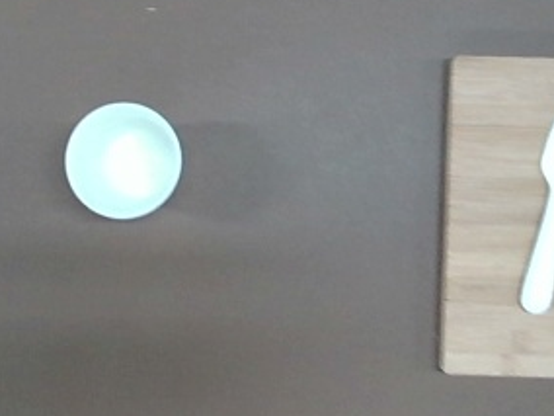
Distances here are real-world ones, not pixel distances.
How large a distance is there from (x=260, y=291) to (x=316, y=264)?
48 mm

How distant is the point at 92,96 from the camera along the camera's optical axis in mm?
571

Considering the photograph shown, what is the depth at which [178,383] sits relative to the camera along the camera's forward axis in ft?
1.893

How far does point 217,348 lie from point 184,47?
9.04 inches

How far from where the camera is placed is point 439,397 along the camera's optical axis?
578 millimetres

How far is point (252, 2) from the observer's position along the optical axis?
0.569 metres

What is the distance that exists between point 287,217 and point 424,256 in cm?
10.7

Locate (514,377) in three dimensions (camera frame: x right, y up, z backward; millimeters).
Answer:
(179, -128, -577)

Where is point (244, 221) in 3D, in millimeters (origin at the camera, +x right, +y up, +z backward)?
(-25, -10, -574)

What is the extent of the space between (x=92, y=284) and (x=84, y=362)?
6.0 centimetres

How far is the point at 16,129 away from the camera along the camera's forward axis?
57.2 centimetres

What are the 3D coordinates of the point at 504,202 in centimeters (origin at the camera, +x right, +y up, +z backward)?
(16.7, 0.5, -55.9)

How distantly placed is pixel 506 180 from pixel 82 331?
13.28 inches

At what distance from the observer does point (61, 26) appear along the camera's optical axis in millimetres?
569

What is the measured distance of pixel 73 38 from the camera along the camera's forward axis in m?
0.569

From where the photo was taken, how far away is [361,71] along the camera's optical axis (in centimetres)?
57.1

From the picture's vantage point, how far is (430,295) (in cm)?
57.6

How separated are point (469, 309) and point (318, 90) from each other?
0.649 feet
